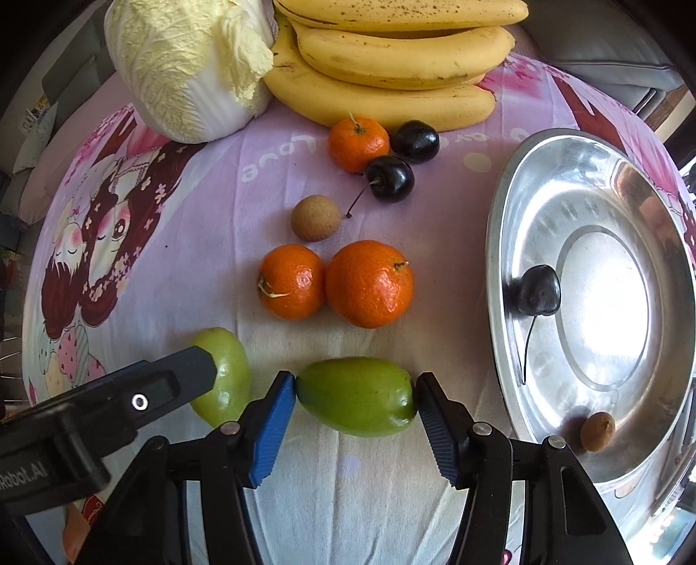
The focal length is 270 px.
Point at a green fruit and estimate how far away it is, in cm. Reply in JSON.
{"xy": [357, 396], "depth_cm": 10.1}
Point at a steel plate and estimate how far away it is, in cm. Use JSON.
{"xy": [522, 183], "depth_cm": 11.3}
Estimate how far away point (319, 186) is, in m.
0.149
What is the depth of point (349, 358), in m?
0.114
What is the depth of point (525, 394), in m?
0.113
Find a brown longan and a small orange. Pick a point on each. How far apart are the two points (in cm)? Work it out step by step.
Brown longan: pixel (316, 217), depth ≈ 12.7 cm
Small orange: pixel (357, 144), depth ≈ 12.8 cm
Gap in the image plane ≈ 5.0 cm
Depth gap = 12.8 − 12.7 = 0.1 cm
Straight-line distance = √(gap in the image plane² + depth gap²) = √(5.0² + 0.1²) = 5.0 cm
